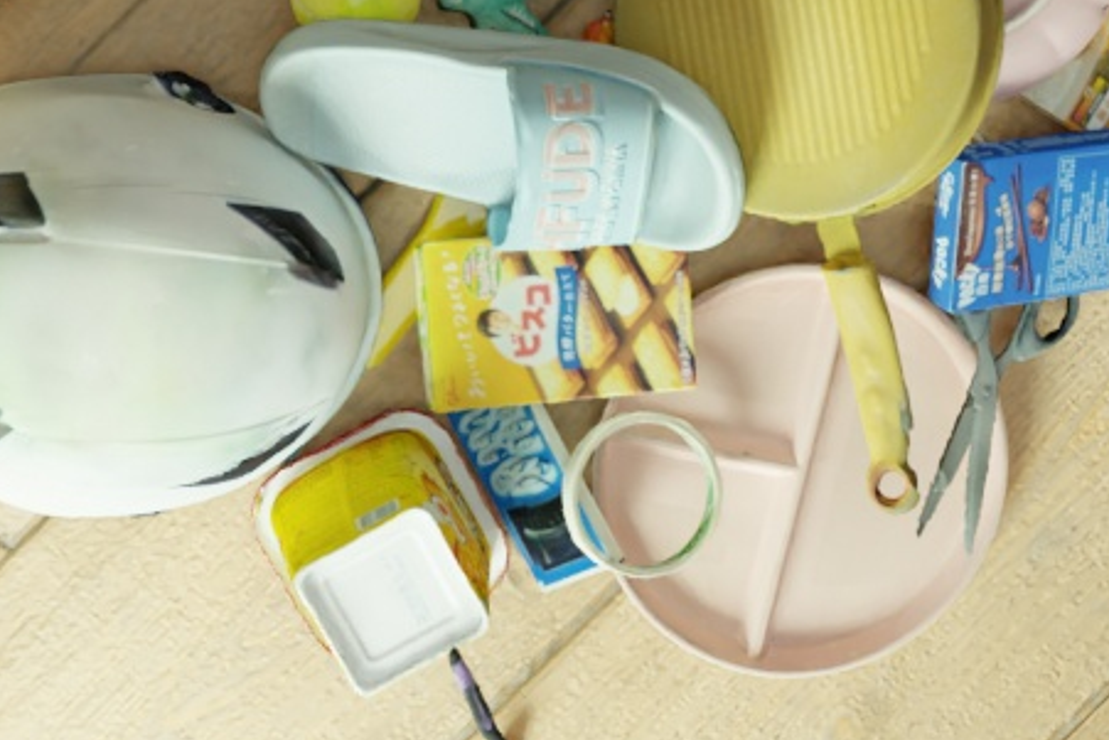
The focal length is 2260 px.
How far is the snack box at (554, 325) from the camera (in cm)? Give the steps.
Opposite edges: (416, 326), (691, 305)
Actual size ≈ 14.2 cm
Apparent size = √((691 − 416)² + (326 − 305)²) = 276 px
Depth = focal length × actual size ÷ apparent size = 2260 × 14.2 ÷ 276 = 116.3 cm
